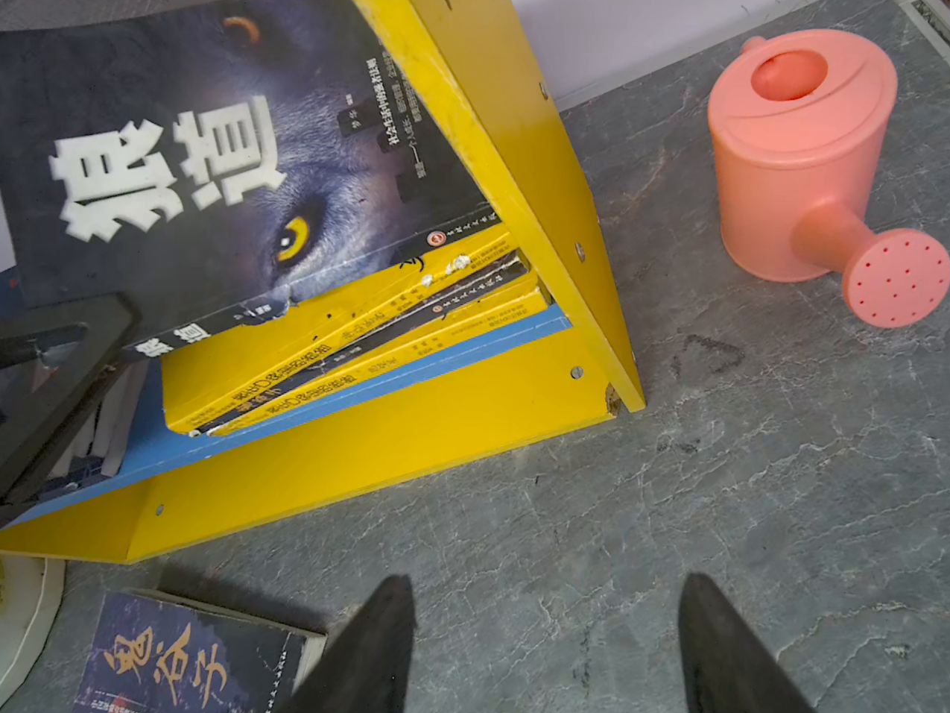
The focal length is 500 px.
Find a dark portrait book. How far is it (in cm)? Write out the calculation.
Location: (226, 160)
Endpoints: (204, 4), (271, 318)
Size in the image = sqrt((271 - 204)^2 + (318 - 4)^2) = 321 px
Actual size ≈ 14.9 cm
Distance = focal length * actual size / size in the image = 500 * 14.9 / 321 = 23.2 cm
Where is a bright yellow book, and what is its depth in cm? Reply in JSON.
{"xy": [226, 368], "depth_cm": 25.7}
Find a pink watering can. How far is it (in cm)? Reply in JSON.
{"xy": [802, 101], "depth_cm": 27.4}
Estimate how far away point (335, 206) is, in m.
0.228
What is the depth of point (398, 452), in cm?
40.5
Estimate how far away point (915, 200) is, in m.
0.351
